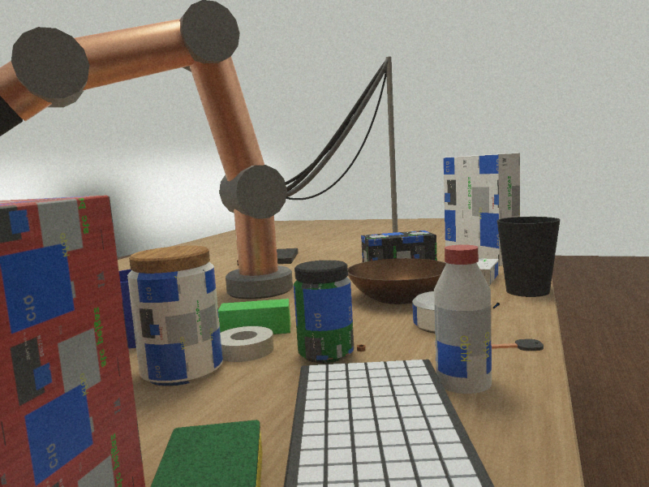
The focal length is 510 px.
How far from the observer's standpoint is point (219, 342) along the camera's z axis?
543 mm

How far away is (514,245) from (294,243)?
776 mm

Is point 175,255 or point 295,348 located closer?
point 175,255

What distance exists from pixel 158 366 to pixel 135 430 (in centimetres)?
25.8

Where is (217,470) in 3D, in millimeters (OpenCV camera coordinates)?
(-67, 141, 316)

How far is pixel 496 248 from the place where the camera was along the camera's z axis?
0.977 m

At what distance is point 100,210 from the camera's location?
23.6 cm

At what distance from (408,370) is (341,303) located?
0.102 metres

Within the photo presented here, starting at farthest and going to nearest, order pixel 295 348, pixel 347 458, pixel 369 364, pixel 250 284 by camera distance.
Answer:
pixel 250 284 → pixel 295 348 → pixel 369 364 → pixel 347 458

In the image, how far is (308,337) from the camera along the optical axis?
544 mm

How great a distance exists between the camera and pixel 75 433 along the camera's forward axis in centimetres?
22.0

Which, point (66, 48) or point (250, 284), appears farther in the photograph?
point (250, 284)

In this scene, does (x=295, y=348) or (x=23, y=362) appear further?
(x=295, y=348)

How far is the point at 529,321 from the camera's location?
0.647 m

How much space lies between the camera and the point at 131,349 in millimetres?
629

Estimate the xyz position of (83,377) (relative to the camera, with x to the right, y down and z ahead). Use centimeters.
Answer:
(-10.7, 6.0, 22.6)

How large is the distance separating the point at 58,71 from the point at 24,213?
1.793 feet

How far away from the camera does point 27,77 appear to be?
635 mm

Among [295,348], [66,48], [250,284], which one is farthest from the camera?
[250,284]

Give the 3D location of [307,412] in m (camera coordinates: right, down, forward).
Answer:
(-0.014, 0.135, 0.405)

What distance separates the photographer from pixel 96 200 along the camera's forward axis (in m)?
0.234

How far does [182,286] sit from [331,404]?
7.43 inches

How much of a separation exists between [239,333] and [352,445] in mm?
282
